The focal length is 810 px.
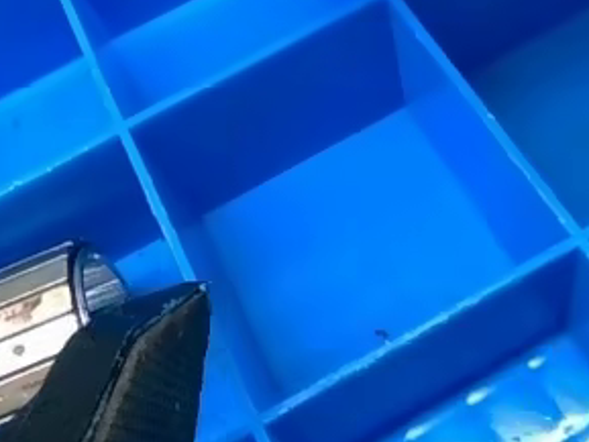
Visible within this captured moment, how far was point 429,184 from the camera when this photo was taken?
0.154 meters

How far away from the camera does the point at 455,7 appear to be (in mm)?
144

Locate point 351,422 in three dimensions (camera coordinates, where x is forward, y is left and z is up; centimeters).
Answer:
(12.4, -0.9, -3.1)

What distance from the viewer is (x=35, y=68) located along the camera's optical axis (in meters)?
0.187

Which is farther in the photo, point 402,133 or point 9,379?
point 402,133

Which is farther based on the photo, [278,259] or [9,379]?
[278,259]

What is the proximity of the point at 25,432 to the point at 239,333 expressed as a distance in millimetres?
65

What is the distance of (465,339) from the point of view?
119mm

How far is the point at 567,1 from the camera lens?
15.6cm

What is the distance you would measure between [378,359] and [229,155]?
5.7 cm

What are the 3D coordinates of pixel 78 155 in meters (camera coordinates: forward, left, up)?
(0.135, 0.035, 0.011)

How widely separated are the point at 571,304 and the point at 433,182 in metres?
0.040

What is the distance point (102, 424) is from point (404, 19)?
8.6cm

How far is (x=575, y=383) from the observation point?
131 mm

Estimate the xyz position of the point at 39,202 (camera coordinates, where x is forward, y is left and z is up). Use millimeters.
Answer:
(140, 43, 3)

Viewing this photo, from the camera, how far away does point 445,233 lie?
0.149 metres

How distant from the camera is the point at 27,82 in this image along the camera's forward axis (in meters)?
0.189

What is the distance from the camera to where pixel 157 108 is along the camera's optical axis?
0.445 ft

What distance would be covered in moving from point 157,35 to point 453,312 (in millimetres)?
108
